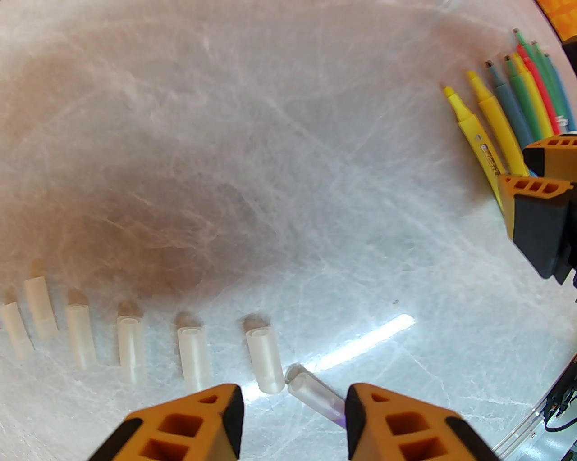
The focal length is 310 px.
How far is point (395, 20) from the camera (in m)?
0.169
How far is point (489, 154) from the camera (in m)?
0.173
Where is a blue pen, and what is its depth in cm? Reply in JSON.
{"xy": [501, 90], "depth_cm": 18.1}
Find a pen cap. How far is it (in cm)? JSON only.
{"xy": [263, 348], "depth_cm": 16.0}
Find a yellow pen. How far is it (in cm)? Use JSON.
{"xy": [469, 124], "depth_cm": 17.0}
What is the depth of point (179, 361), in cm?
15.2
